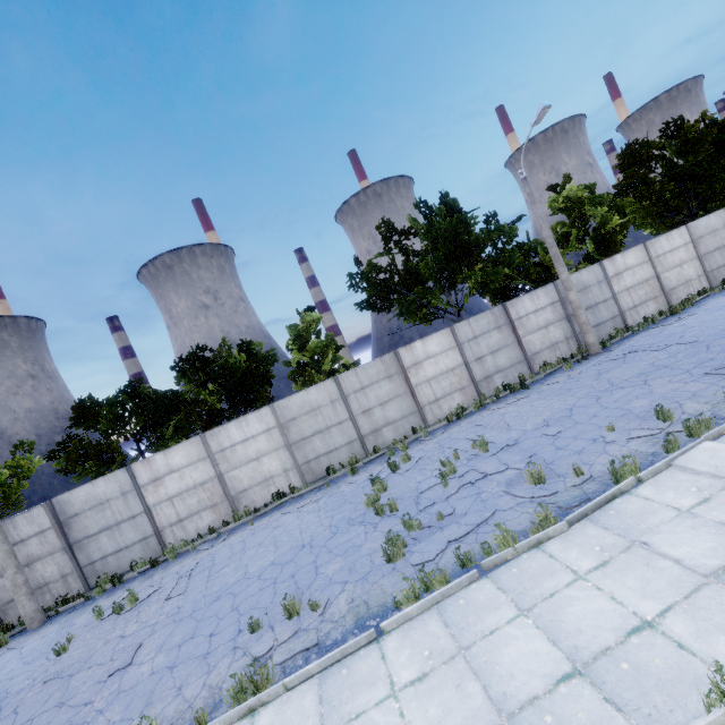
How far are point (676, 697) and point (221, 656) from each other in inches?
272

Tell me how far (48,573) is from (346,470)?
37.6 ft

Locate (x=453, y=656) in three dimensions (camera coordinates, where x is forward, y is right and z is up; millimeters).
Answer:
(4793, 1206, -3887)

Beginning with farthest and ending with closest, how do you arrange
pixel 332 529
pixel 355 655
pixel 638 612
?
pixel 332 529
pixel 355 655
pixel 638 612

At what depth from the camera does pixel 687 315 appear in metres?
16.2

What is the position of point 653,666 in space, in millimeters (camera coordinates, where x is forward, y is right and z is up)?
(3748, 3004, -3145)

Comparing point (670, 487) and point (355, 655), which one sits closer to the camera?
point (355, 655)

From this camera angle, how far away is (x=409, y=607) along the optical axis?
5.77 meters

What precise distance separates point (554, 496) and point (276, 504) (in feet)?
33.7

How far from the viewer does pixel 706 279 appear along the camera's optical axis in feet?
63.2

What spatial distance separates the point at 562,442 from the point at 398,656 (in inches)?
264

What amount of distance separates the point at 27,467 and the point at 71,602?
7915 mm

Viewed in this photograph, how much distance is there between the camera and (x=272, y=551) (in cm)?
1033

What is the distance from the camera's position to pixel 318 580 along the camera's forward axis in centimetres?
788

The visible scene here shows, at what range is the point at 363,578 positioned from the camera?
7293 millimetres

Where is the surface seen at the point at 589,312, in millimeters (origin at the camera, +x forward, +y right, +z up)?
(17922, 11229, 2492)

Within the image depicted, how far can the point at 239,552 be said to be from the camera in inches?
443

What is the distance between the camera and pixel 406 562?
721 cm

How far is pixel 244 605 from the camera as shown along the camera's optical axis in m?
8.15

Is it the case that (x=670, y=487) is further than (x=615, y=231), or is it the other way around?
(x=615, y=231)

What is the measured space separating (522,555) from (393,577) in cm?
242

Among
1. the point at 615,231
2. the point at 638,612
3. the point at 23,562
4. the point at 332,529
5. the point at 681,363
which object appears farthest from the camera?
the point at 615,231

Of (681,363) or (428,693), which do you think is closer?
(428,693)
